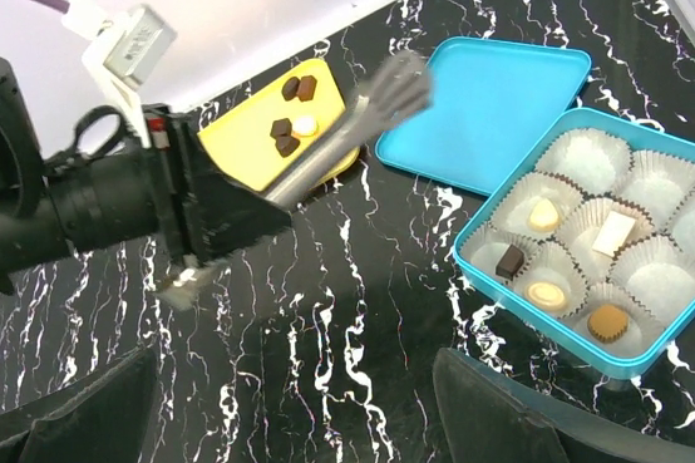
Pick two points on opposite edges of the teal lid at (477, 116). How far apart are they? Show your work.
Physical size ≈ 19.3 cm
Edge pixels: (437, 180), (524, 44)
Size in the image = √((524 − 437)² + (180 − 44)²) = 161 px
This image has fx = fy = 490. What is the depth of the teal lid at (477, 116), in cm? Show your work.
Depth = focal length × physical size ÷ size in the image = 490 × 19.3 ÷ 161 = 58.7 cm
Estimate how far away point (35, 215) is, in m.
0.29
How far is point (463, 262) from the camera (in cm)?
45.3
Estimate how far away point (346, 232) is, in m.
0.60
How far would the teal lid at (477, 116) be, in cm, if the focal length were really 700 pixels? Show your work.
Depth = focal length × physical size ÷ size in the image = 700 × 19.3 ÷ 161 = 83.9 cm
